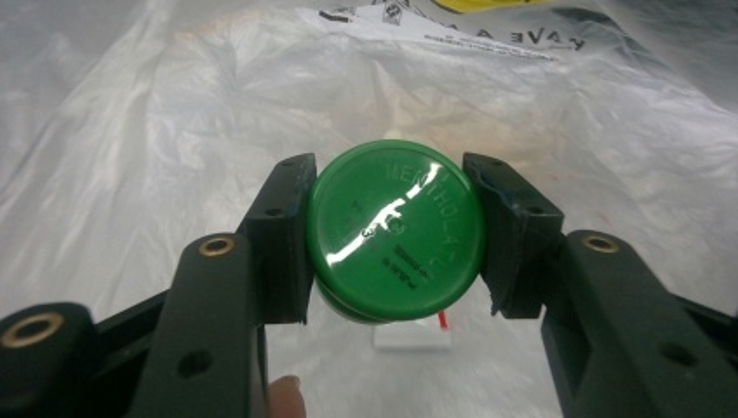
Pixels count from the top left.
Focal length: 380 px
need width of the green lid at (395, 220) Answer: Approximately 3.6 cm
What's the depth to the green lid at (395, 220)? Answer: Approximately 7.7 cm
